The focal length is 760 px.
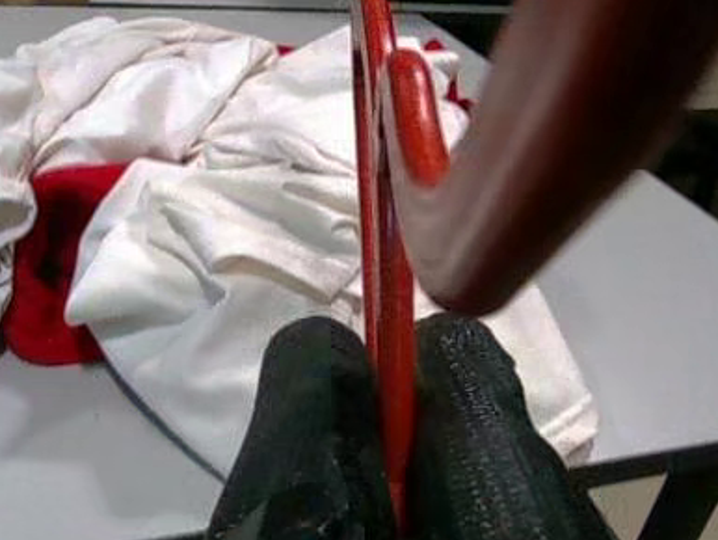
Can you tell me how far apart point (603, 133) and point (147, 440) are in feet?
0.85

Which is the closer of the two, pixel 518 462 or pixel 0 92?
pixel 518 462

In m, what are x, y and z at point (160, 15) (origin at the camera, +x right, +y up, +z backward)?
(-0.216, 0.274, -0.810)

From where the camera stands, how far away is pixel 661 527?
17.99 inches

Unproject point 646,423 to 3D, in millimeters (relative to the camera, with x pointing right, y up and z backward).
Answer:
(120, -65, -318)

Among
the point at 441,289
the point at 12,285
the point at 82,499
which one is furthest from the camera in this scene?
the point at 12,285

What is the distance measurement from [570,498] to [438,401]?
0.01 meters

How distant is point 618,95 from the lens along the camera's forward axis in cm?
4.3

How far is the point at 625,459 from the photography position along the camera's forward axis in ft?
0.98

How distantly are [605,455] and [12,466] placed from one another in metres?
0.22

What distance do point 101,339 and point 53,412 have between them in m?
0.04

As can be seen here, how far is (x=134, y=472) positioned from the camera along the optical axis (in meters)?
0.26

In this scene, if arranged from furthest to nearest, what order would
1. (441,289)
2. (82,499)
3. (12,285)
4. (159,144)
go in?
(159,144) > (12,285) > (82,499) > (441,289)

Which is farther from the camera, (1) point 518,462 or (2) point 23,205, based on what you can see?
(2) point 23,205

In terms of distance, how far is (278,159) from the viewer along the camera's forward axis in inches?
13.18

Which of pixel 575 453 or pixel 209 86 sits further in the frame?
pixel 209 86

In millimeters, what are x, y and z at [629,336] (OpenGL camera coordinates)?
(132, -33, -373)

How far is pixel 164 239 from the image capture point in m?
0.28

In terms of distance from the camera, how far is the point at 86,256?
29.5 centimetres

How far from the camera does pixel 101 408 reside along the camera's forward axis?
288mm

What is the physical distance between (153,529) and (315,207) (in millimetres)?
124

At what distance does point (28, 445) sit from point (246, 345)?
9.0 centimetres

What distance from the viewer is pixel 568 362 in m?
0.31
